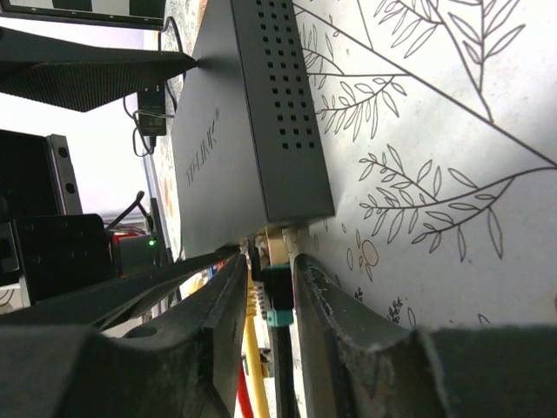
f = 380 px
The distance from the camera to pixel (519,147) is 6.9 centimetres.
The distance from the camera to pixel (384,153) is 10.3 centimetres.
The distance from the camera to pixel (439,37) is 8.3 centimetres.
